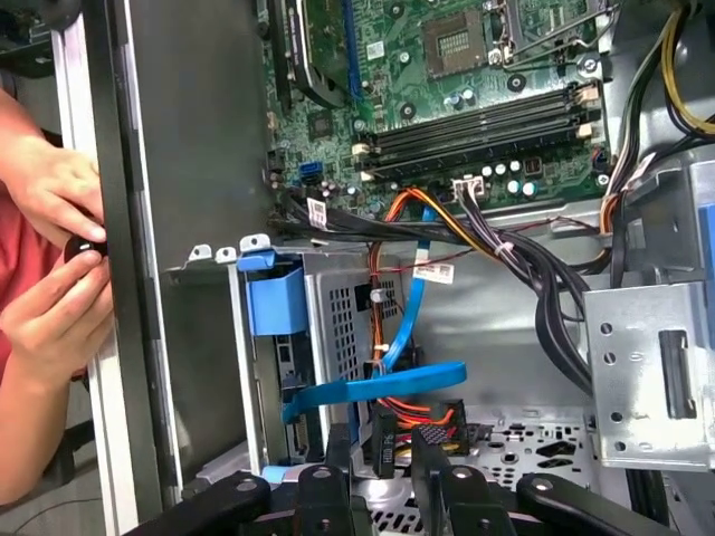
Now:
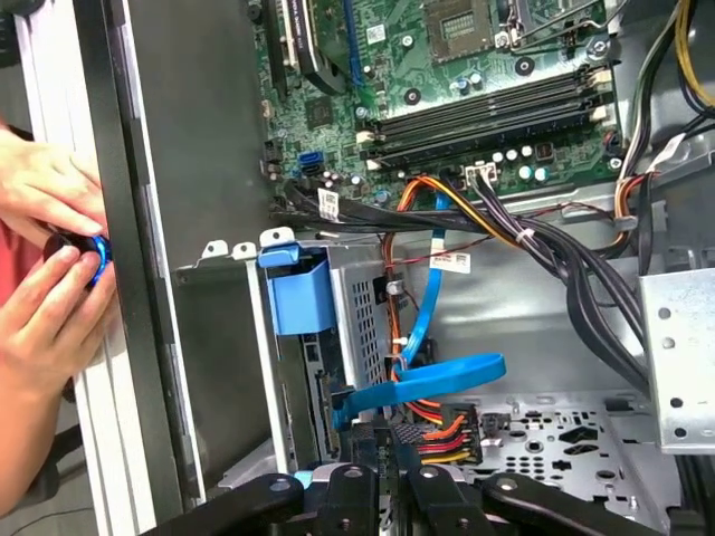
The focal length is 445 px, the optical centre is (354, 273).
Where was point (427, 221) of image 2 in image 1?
[410, 232]
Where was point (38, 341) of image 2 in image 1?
[49, 334]
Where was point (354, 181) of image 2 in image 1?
[350, 191]
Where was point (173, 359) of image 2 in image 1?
[158, 353]
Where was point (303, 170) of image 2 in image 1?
[303, 179]
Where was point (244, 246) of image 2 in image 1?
[226, 250]
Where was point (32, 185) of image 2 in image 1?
[52, 191]
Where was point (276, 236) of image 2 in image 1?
[254, 242]
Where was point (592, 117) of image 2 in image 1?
[578, 134]
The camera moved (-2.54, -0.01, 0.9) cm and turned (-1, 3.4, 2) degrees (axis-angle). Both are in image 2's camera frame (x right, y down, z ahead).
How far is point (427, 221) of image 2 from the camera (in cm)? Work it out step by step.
Same point in image 1: (410, 232)
Lens distortion: small
Without the rotation = (410, 232) rotated by (1, -3.4, -2) degrees = (382, 223)
Shift in x = 382 − 427 = -45 px
Pixels from centre = 382 − 354 = 28 px
Depth = (focal length × move right − pixels from centre × move ahead) / shift = (445 × (-2.54) − 28 × 0.9) / (-45) = (-1130.3 − 25.2) / (-45) = -1155.5 / (-45) = 25.7 cm
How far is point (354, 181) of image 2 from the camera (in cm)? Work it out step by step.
Same point in image 1: (350, 191)
Lens distortion: small
Without the rotation = (350, 191) rotated by (1, -3.4, -2) degrees = (320, 183)
Shift in x = 320 − 354 = -34 px
Pixels from centre = 320 − 354 = -34 px
Depth = (focal length × move right − pixels from centre × move ahead) / shift = (445 × (-2.54) − (-34) × 0.9) / (-34) = (-1130.3 − (-30.6)) / (-34) = -1099.7 / (-34) = 32.3 cm
